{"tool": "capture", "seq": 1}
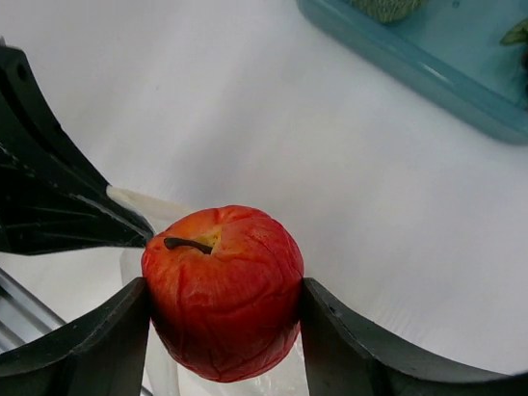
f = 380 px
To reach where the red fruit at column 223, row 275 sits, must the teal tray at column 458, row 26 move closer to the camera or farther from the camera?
closer
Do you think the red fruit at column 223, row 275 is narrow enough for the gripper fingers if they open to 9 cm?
yes
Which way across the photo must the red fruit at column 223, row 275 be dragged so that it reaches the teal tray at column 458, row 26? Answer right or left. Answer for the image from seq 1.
right
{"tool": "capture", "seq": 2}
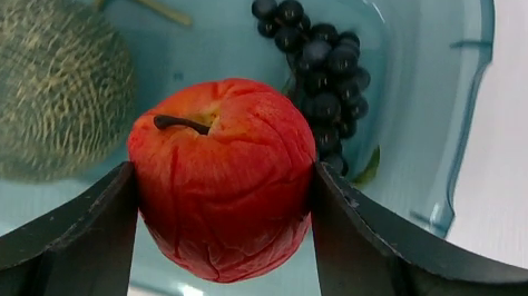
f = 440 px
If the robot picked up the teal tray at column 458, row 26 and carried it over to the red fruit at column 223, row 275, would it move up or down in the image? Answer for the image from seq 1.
down
